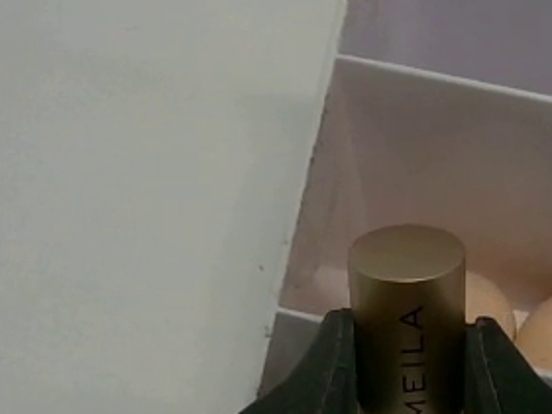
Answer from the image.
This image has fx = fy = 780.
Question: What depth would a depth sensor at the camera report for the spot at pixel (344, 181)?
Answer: 7.2 inches

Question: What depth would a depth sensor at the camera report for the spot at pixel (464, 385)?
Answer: 5.1 inches

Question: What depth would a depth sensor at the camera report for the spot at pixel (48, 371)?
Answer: 10.4 inches

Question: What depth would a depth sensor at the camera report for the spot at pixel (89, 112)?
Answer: 12.3 inches

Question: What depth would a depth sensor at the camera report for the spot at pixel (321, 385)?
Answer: 4.2 inches

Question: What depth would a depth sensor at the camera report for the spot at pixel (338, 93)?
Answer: 6.5 inches

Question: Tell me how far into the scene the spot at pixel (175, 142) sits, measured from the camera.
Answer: 11.8 inches

